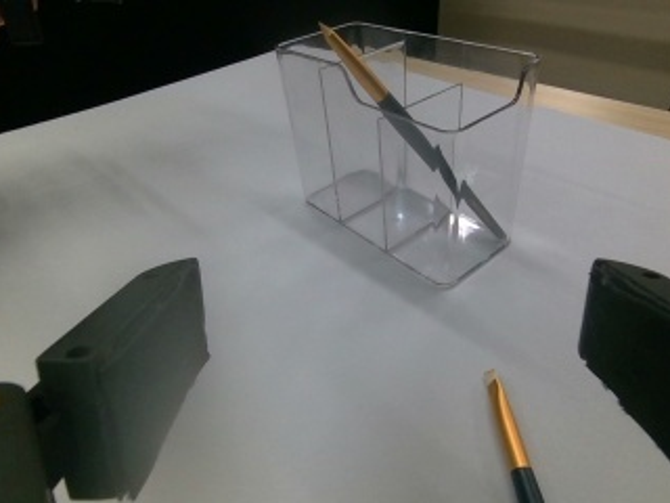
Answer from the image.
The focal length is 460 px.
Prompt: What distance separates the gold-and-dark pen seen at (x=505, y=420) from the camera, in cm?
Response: Along the camera's viewing axis, the gold-and-dark pen seen at (x=505, y=420) is 16.6 centimetres out.

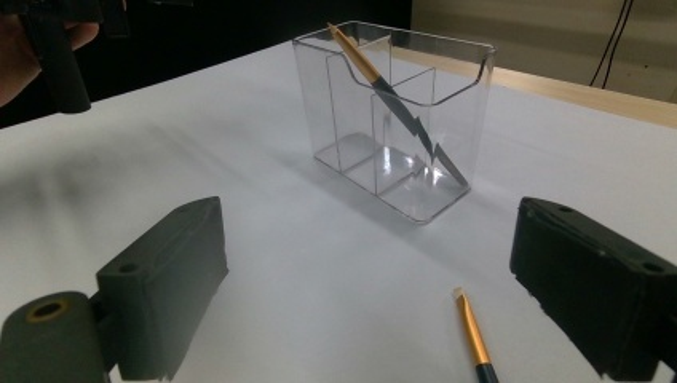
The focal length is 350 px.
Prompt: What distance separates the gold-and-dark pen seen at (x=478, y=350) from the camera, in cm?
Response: Along the camera's viewing axis, the gold-and-dark pen seen at (x=478, y=350) is 15.5 centimetres out.

